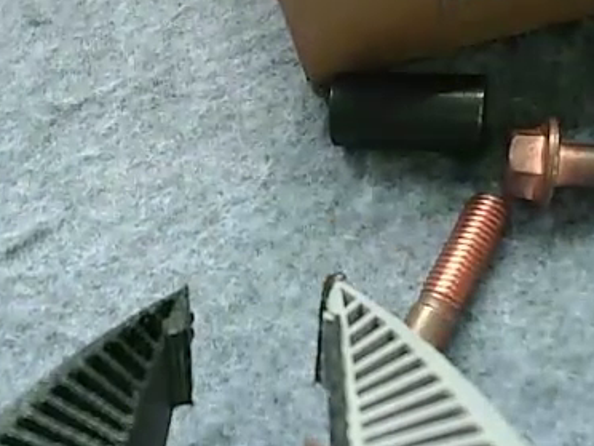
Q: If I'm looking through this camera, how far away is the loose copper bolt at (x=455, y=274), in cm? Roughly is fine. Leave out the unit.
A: 16
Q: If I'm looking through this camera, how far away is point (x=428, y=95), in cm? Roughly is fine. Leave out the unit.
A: 16
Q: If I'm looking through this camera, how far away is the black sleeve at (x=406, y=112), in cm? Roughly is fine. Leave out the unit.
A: 16
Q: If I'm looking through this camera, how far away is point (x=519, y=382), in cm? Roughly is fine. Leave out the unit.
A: 15
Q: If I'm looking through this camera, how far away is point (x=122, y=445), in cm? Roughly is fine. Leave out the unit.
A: 9
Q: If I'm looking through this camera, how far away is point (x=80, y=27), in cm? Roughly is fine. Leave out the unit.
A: 21
